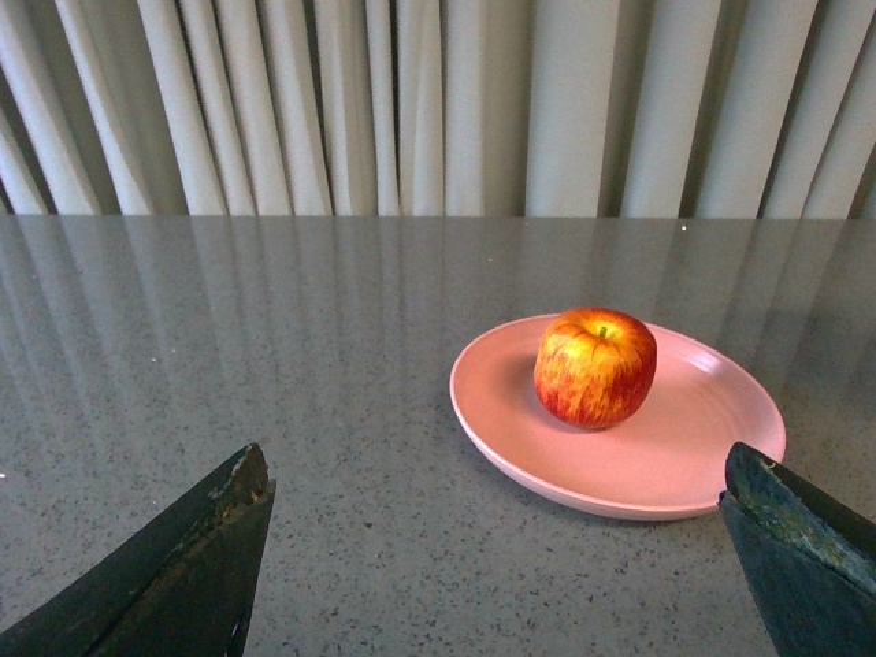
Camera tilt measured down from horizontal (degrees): 29 degrees
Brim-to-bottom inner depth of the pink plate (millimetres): 25 mm
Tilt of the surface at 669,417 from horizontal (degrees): 4 degrees
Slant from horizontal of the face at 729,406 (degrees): 39 degrees
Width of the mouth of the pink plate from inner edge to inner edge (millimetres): 184 mm
